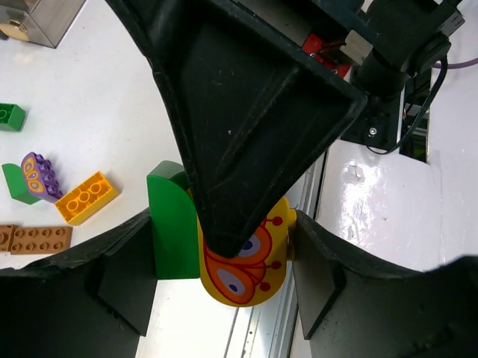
(1) After a horizontal flip of the picture, would the yellow lego seen at x=95, y=192 sit further to the right or left than the green lego seen at x=12, y=171?
Solution: Left
(2) Would the green brick seen at x=12, y=115 be left of centre in a horizontally flipped copy of this image?
Solution: No
(3) To get the green lego seen at x=12, y=171 more centred, should the arm rotate the camera a bit left?
Solution: Yes
(4) To widen the gap between the yellow lego seen at x=95, y=192 and the green brick seen at x=12, y=115 by moving only the yellow lego seen at x=95, y=192, should it be shoved right or left in the image?
Solution: Right
